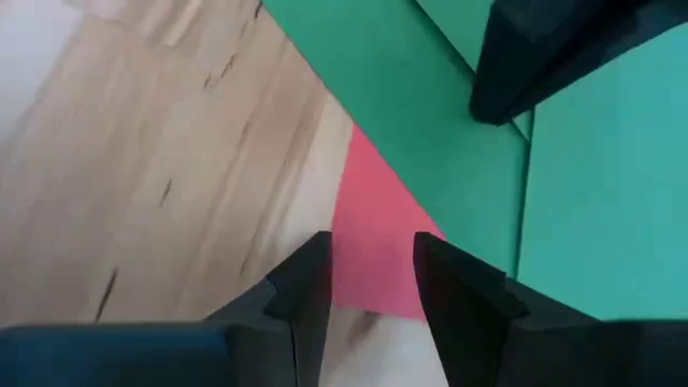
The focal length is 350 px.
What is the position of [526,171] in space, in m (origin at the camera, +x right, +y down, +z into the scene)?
(0.076, -0.009, 0.145)

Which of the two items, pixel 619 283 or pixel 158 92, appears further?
pixel 619 283

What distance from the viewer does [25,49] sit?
9.4cm

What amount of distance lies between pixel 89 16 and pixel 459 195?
0.13 metres

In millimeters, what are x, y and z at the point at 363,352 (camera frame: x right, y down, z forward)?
(7, 51, 112)

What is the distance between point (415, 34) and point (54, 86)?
0.12m

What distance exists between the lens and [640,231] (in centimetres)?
15.8

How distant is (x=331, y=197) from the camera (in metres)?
0.12

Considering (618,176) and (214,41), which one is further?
(618,176)

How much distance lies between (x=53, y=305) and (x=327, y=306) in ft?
0.23

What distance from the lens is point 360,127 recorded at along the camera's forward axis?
124 mm

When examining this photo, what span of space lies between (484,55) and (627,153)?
9.8cm

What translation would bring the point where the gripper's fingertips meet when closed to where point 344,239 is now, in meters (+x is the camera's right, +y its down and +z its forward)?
(-0.010, -0.004, 0.006)

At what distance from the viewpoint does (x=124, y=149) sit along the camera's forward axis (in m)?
0.10

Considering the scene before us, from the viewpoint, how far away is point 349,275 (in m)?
0.11

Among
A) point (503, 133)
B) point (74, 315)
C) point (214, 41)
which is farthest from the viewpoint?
point (503, 133)

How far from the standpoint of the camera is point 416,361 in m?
0.12

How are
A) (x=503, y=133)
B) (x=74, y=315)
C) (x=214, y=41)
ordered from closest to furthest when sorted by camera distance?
(x=74, y=315) → (x=214, y=41) → (x=503, y=133)

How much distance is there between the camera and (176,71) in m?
0.11

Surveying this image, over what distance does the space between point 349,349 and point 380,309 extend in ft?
0.05

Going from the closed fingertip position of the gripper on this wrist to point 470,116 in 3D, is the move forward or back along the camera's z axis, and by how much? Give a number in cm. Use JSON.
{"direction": "forward", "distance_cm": 3.1}

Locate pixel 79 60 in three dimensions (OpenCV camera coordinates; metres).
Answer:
(-0.075, -0.038, 0.098)

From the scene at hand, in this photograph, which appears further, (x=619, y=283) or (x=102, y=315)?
(x=619, y=283)

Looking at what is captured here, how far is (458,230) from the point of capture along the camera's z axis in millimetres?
130

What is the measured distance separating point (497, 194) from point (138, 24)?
5.43 inches

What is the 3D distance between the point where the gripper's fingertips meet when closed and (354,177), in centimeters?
2.7

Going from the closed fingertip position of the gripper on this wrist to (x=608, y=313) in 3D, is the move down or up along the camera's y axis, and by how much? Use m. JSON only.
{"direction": "down", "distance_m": 0.032}
